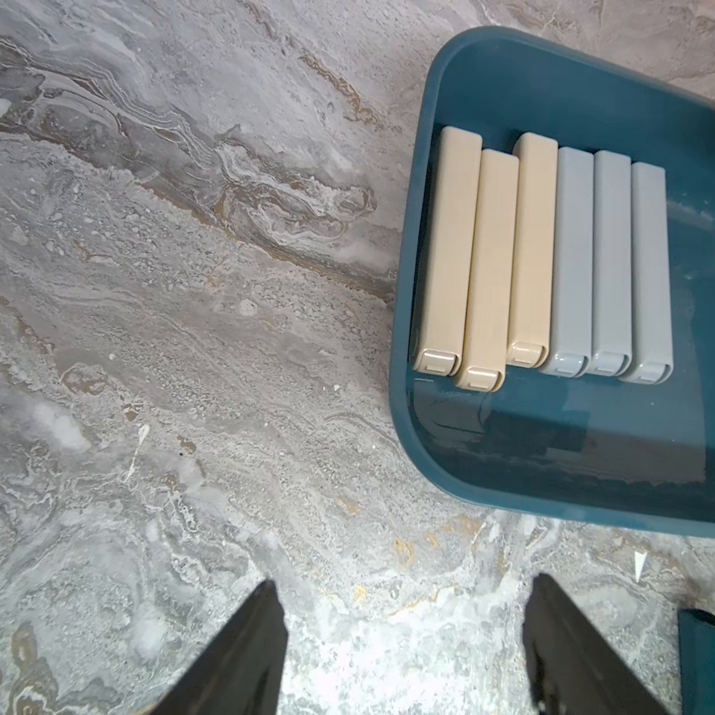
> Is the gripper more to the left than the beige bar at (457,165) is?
Yes.
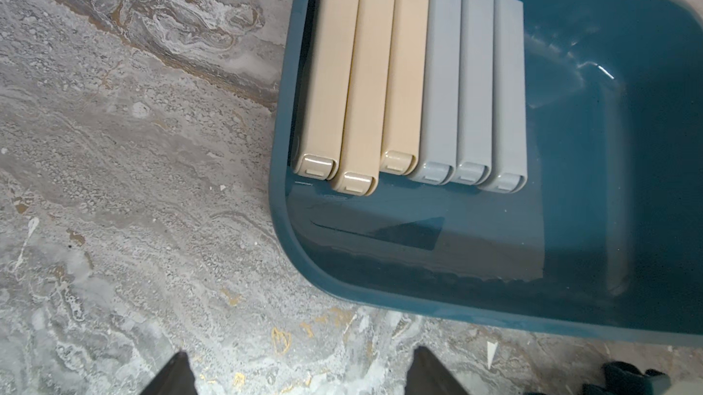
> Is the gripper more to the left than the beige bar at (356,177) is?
Yes.
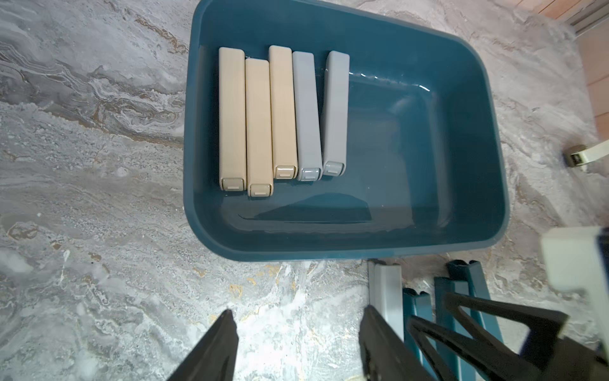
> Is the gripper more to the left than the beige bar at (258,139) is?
No.
